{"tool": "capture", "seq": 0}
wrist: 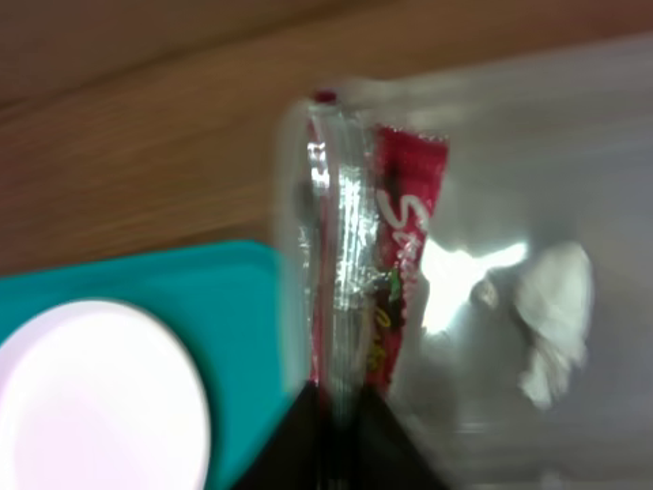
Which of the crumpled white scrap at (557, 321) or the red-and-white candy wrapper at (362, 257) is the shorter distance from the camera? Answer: red-and-white candy wrapper
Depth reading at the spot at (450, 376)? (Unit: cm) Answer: 26.8
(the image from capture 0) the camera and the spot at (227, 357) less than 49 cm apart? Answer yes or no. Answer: Yes.
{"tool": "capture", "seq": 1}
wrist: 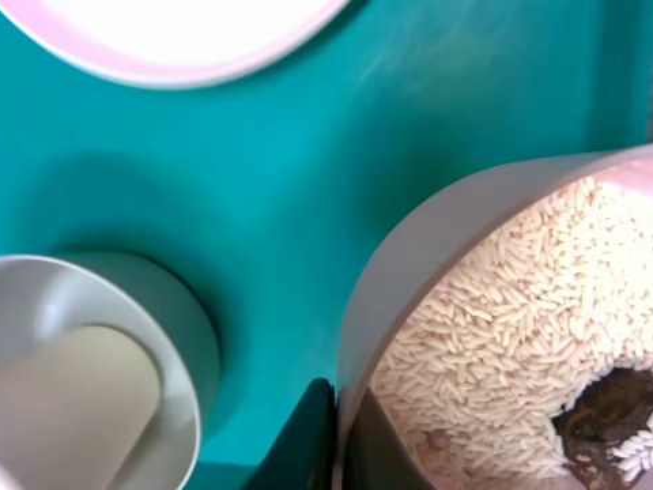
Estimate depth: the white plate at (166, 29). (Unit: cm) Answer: 17.5
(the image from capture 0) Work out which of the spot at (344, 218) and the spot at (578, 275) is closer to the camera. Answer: spot at (344, 218)
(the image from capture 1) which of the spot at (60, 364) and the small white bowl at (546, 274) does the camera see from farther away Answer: spot at (60, 364)
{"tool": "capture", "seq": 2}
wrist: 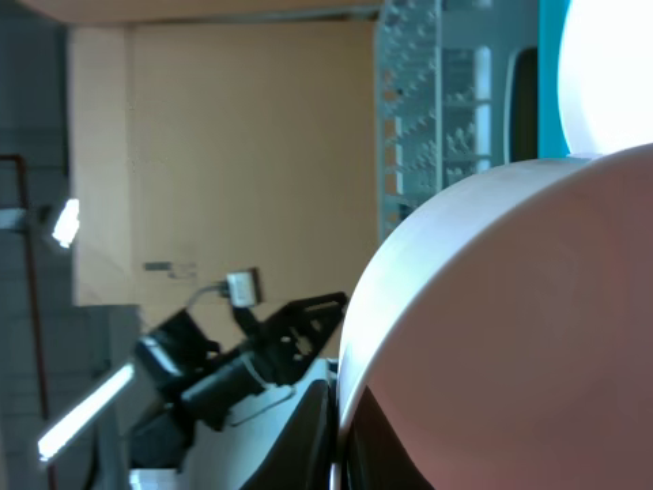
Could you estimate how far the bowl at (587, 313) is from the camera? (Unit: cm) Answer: 12.8
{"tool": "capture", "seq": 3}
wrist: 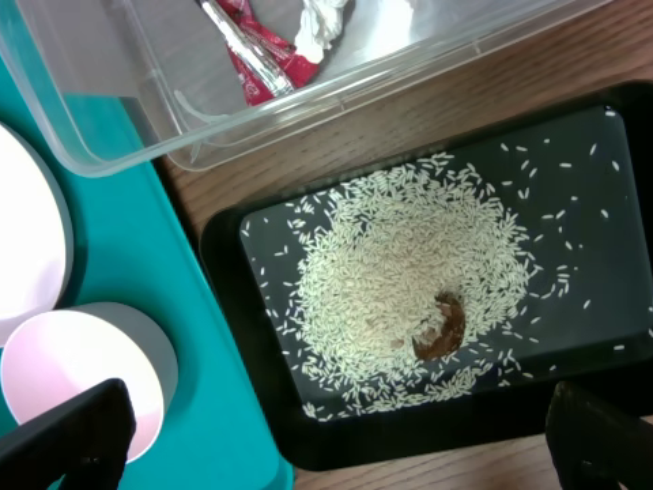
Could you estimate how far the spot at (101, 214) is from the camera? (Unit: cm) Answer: 32.0
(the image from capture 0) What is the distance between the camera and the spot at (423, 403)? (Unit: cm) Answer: 26.8
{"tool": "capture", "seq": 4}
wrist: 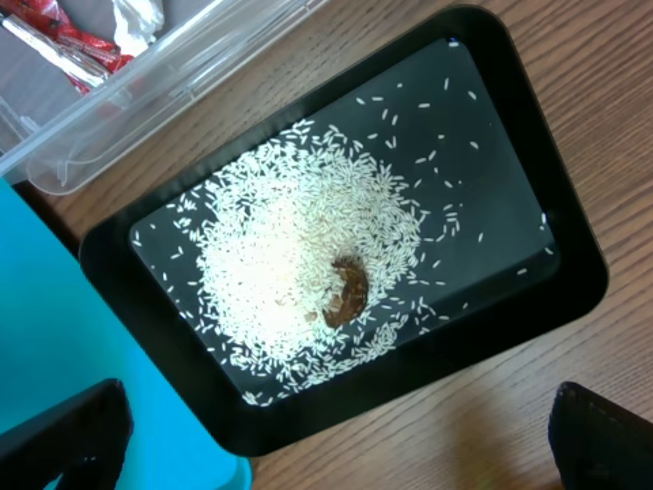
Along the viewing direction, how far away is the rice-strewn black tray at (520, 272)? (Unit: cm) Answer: 28.9
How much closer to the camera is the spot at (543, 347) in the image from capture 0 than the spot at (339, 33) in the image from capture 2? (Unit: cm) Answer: 79.2
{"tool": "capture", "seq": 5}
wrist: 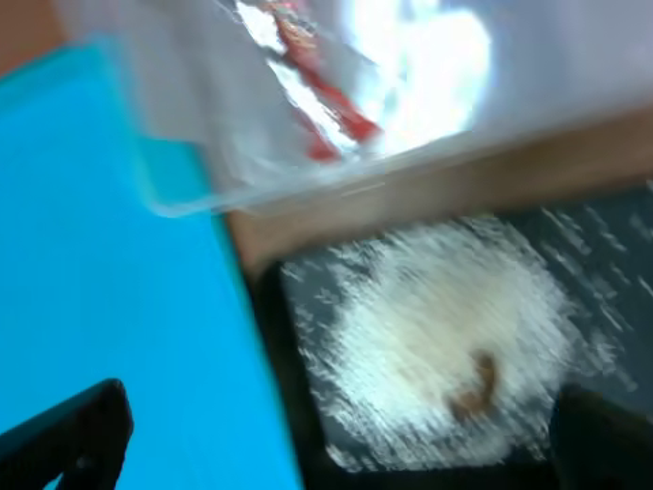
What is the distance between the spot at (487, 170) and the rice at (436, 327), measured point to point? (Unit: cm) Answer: 10.7
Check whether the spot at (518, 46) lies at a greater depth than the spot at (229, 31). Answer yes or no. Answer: No.
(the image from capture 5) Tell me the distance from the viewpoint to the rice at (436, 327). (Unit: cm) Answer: 29.4
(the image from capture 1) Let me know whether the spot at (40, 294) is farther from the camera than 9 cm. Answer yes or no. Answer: Yes.
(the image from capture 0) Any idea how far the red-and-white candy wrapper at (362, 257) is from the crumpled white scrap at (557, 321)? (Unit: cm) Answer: 19.4
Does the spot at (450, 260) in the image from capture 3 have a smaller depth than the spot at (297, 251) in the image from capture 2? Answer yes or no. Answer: Yes.
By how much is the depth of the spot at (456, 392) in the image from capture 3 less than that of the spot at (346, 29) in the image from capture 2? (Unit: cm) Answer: 72.2
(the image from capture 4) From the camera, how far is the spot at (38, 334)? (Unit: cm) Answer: 33.1
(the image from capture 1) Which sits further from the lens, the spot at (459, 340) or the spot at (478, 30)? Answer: spot at (478, 30)
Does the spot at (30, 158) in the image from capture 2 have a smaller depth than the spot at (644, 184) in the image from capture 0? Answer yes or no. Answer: No.
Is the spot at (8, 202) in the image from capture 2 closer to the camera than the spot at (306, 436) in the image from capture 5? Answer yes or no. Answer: No.
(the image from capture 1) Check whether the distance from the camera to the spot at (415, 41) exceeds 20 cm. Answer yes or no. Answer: No.
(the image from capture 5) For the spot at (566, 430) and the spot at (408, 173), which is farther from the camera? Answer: spot at (408, 173)
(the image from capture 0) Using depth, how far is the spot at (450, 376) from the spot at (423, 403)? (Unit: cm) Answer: 2.3
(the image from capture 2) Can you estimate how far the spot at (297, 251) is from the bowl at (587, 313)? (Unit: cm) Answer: 99.8
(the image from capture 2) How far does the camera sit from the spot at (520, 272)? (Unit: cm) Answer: 12.3
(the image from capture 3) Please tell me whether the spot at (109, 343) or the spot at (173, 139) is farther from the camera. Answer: spot at (109, 343)
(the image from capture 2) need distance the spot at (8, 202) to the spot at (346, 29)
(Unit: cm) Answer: 281.7
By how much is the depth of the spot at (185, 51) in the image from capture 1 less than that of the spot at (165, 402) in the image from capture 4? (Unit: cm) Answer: 17.1
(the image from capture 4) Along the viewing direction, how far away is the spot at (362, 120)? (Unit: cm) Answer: 26.4
